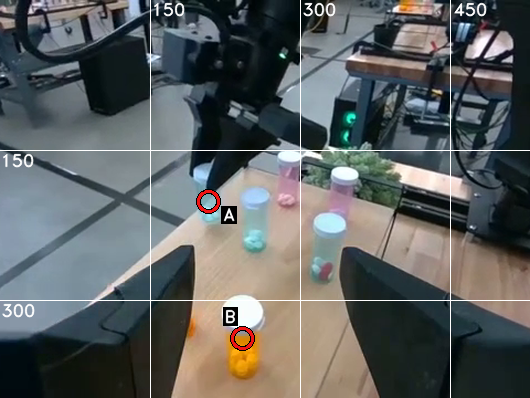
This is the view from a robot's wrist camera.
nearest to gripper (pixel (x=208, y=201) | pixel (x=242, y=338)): pixel (x=242, y=338)
